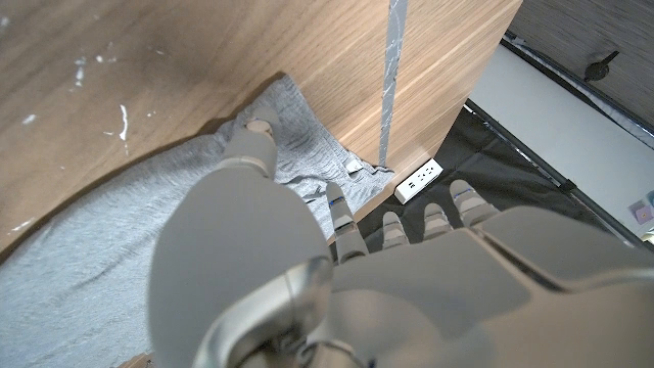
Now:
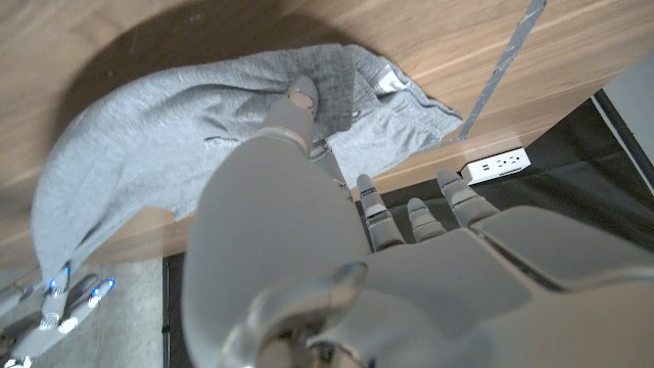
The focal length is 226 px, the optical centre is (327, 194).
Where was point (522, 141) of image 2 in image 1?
[430, 154]
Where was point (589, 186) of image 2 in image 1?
[489, 170]
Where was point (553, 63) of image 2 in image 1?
[422, 106]
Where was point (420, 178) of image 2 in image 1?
[363, 213]
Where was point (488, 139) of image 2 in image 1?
[403, 165]
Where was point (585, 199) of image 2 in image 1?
[491, 182]
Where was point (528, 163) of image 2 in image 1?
[441, 168]
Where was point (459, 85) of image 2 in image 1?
[359, 147]
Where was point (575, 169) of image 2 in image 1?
[475, 160]
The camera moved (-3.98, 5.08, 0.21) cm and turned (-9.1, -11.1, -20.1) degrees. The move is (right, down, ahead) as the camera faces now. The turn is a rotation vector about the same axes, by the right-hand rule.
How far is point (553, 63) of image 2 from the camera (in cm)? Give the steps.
In image 1: (422, 106)
Lens distortion: small, but non-square pixels can throw off triangulation
Depth by eye ≈ 30.8 cm
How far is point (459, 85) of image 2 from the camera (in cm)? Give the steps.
In image 1: (359, 147)
Lens distortion: small, but non-square pixels can throw off triangulation
Depth by eye ≈ 30.2 cm
